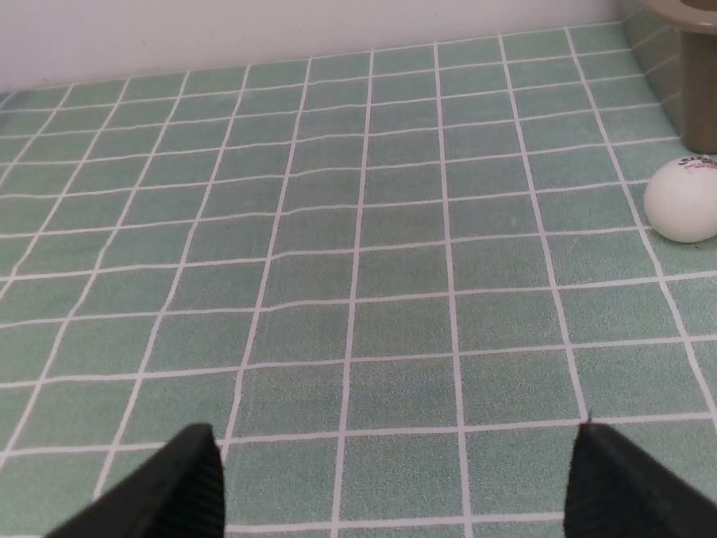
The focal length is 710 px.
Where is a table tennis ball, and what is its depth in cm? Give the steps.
Location: (689, 189)
Edge pixels: (690, 156), (690, 241)
Size in pixels = 241 - 156 = 85 px
True size ≈ 3.9 cm
Depth = focal length * true size / size in pixels = 710 * 3.9 / 85 = 32.6 cm
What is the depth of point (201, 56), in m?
0.569
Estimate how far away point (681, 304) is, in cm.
31.9
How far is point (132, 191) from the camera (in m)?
0.447
